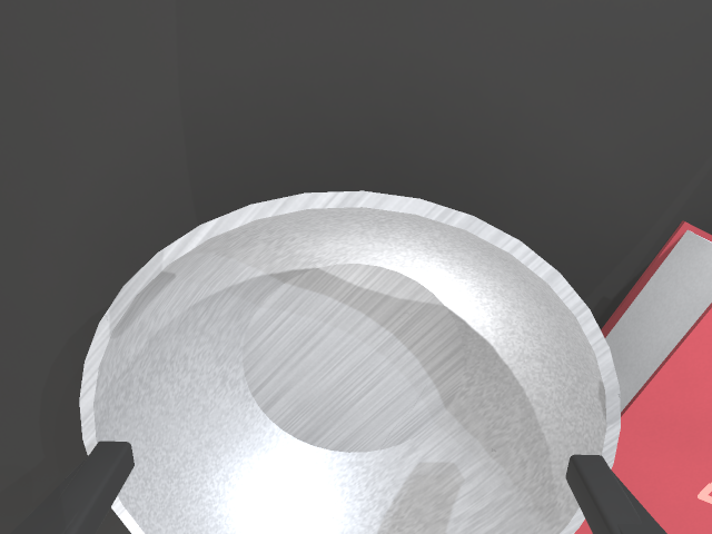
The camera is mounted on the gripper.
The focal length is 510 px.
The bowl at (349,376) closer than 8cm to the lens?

nope

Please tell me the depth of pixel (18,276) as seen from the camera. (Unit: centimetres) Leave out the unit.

14.2

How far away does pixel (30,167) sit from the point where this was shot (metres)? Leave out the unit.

0.130

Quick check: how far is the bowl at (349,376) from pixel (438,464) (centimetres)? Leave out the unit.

3.8

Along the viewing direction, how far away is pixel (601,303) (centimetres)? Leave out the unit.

14.2

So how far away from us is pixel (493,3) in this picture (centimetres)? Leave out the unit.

11.4

